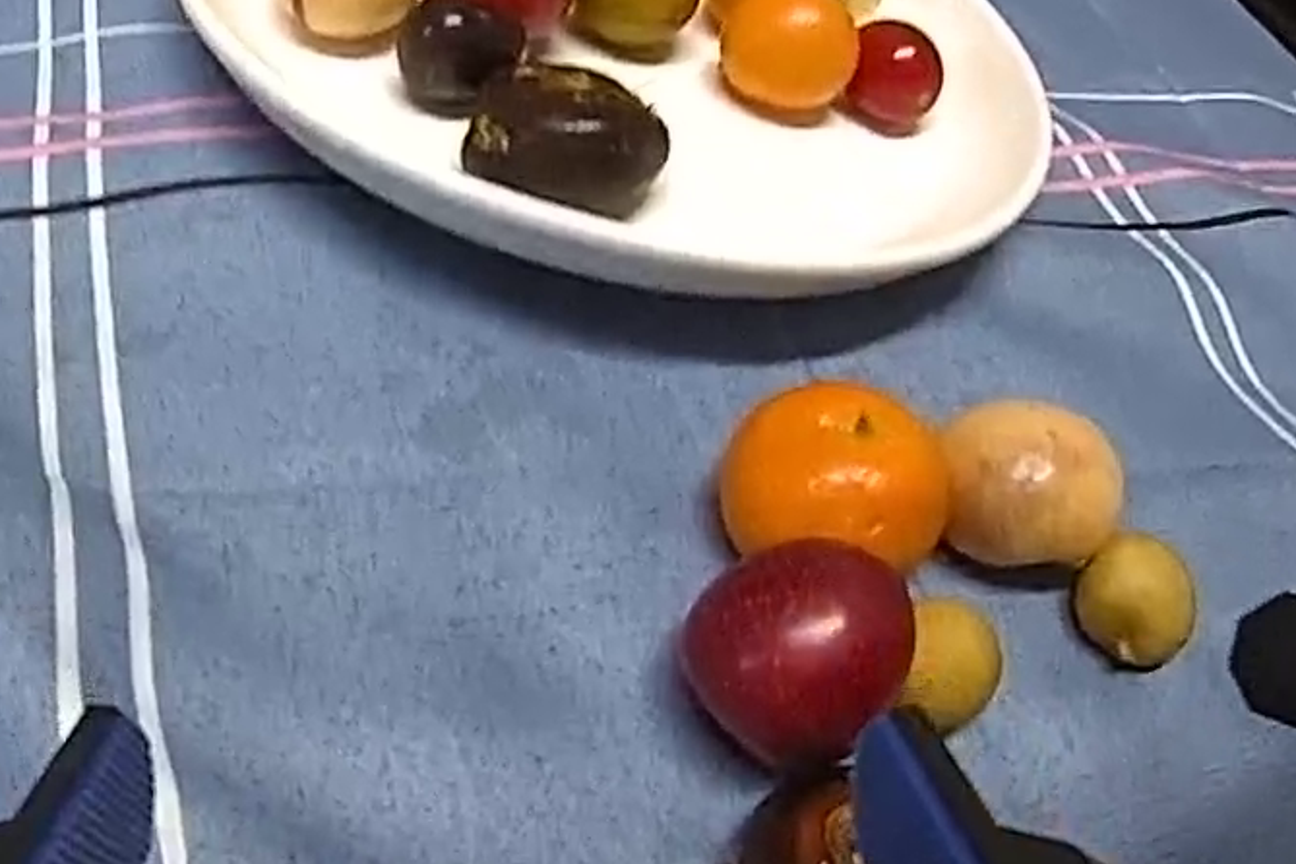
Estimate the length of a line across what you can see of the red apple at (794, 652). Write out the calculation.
Actual size: about 3.8 cm
Edge pixels: (720, 726), (885, 562)
Size in pixels = sqrt((885 - 720)^2 + (726 - 562)^2) = 233 px
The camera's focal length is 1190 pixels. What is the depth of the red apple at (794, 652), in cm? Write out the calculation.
Distance = focal length * actual size / size in pixels = 1190 * 3.8 / 233 = 19.4 cm
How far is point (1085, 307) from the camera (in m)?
0.303
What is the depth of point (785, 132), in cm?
32.5
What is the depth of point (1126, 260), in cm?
31.7
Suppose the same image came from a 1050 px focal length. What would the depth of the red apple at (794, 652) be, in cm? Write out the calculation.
Distance = focal length * actual size / size in pixels = 1050 * 3.8 / 233 = 17.1 cm
